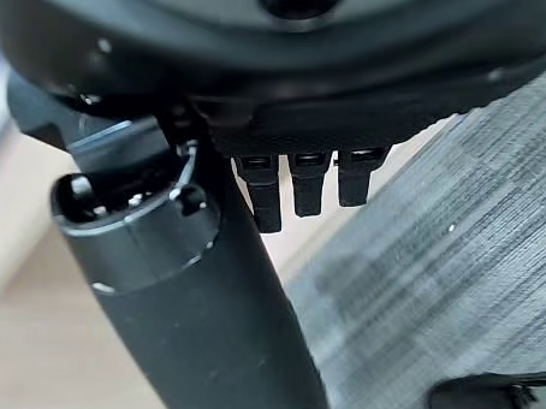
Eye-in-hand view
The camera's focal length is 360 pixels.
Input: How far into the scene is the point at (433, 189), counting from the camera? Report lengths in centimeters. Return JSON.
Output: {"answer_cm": 60.9}
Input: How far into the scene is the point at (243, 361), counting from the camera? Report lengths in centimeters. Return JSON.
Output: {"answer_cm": 7.8}
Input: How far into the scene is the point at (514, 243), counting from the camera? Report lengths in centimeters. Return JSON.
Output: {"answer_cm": 53.9}
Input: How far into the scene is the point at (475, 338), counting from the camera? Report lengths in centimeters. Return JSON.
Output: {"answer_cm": 51.9}
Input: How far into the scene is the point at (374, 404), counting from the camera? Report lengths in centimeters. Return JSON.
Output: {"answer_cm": 54.7}
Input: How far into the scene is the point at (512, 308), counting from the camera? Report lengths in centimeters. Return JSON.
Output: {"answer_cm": 51.3}
